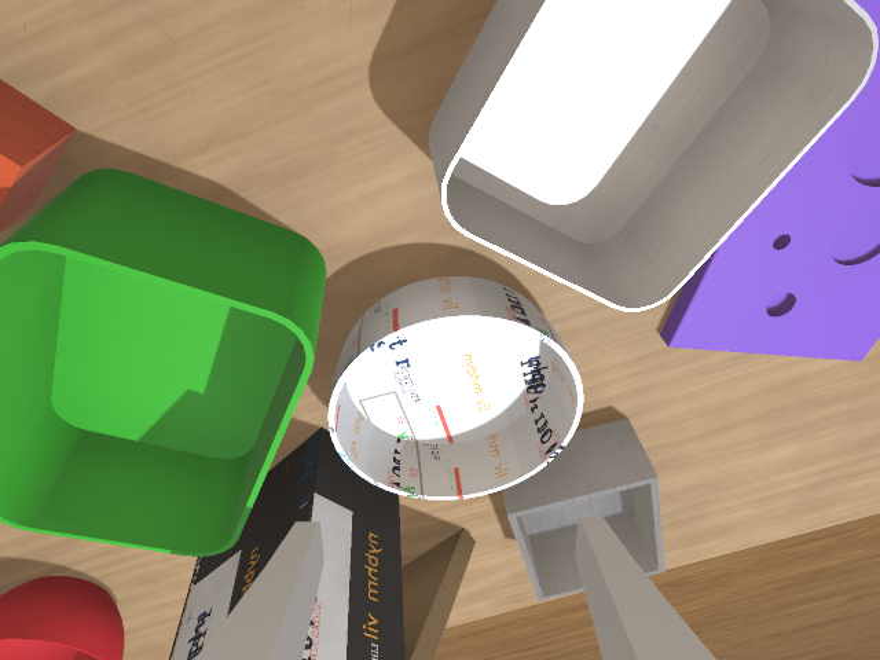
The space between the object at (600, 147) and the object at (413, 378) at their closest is 31 millimetres.
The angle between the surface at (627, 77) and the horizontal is 0 deg.
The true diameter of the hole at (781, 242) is 8 millimetres.
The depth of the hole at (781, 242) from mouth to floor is 6 millimetres.
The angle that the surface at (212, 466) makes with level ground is 90 deg.
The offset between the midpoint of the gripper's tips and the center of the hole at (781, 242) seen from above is 182 millimetres.
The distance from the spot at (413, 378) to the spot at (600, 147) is 150 millimetres.
